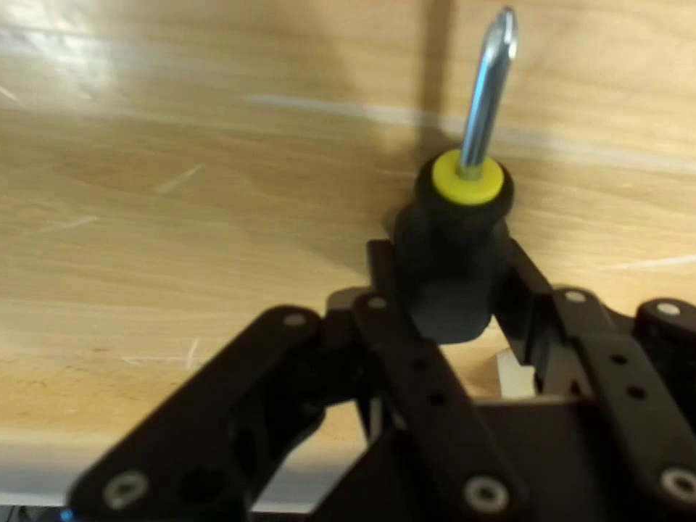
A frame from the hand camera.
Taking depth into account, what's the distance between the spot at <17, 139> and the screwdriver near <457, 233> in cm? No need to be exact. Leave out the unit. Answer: 13
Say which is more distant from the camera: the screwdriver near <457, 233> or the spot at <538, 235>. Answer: spot at <538, 235>
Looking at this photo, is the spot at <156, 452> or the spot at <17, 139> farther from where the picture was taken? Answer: spot at <17, 139>
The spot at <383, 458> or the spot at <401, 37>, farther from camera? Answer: spot at <401, 37>
